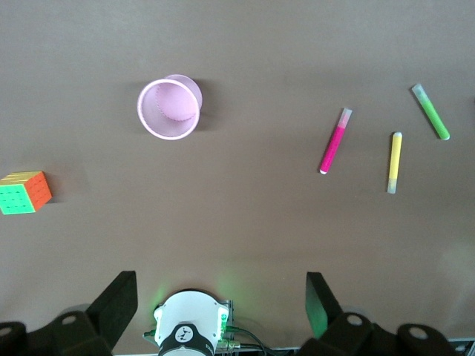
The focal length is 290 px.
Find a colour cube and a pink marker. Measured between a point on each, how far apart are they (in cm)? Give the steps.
Colour cube: pixel (24, 191), depth: about 51.2 cm
Pink marker: pixel (334, 141), depth: about 55.0 cm
Offset across the image: about 57.5 cm
Depth offset = 55.0 - 51.2 = 3.8 cm
Distance = sqrt(offset across the image^2 + depth offset^2) = sqrt(57.5^2 + 3.8^2) = 57.6 cm
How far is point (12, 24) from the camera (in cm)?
45.1
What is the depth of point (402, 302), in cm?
75.8
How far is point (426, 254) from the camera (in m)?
0.690
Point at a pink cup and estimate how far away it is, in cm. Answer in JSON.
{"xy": [169, 108], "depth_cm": 51.0}
